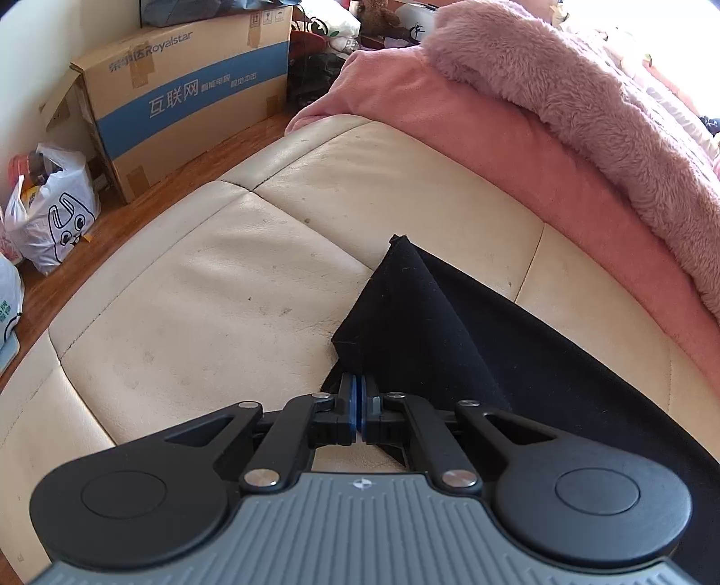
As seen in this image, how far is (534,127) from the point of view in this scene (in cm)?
27.1

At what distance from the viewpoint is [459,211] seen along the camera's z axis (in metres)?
0.244

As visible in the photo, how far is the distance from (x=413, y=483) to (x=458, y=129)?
31.4cm

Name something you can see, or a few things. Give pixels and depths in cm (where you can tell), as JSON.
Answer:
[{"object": "fluffy pink throw", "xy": [585, 90], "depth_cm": 21.0}, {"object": "pink blanket", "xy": [517, 149], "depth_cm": 27.2}, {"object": "sofa", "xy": [202, 279], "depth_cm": 17.2}, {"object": "pant leg", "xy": [405, 310]}, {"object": "large cardboard box", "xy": [179, 90], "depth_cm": 63.6}]

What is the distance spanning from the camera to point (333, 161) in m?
0.243

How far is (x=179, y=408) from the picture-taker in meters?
0.136

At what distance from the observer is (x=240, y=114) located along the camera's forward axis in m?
0.874

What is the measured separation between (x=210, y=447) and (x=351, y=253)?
0.489ft

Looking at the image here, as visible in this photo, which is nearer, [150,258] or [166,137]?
[150,258]

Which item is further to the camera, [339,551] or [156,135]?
[156,135]

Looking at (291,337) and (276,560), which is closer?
(276,560)

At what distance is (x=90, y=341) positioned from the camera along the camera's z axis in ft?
0.461

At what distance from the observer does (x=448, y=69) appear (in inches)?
11.91

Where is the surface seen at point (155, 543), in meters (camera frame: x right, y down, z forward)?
(-0.033, 0.039, 0.036)

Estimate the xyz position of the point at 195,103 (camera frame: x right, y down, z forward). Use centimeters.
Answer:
(-43.7, -52.7, 70.6)

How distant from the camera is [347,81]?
0.324m

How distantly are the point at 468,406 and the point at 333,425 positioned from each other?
0.134 feet

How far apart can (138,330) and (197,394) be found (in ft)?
0.165
